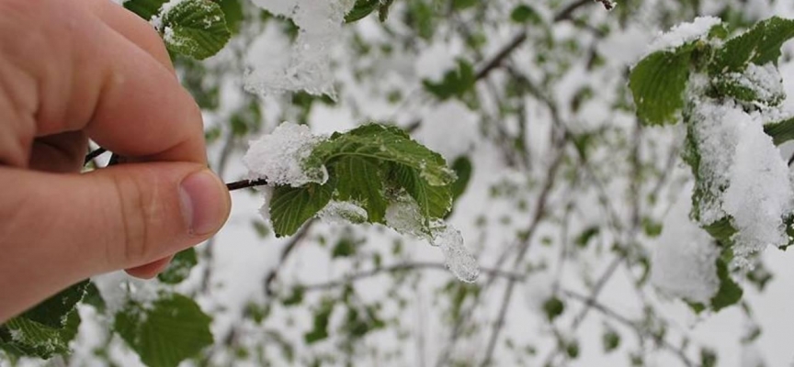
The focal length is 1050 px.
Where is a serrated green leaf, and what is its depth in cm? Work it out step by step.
Pixel: (383, 151)
Edges: (321, 142), (453, 172)
Apparent size = sqrt((453 - 321)**2 + (172 - 142)**2) = 135 px
True size ~ 3.2 cm
Distance = focal length * true size / apparent size = 1050 * 3.2 / 135 = 24.9 cm
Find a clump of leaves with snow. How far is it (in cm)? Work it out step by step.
Pixel: (359, 184)
Edges: (247, 153), (449, 208)
Apparent size = sqrt((449 - 247)**2 + (208 - 153)**2) = 209 px
True size ~ 5.2 cm
Distance = focal length * true size / apparent size = 1050 * 5.2 / 209 = 26.1 cm
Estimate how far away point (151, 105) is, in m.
0.232
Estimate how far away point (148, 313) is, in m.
0.366
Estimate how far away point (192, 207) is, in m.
0.229
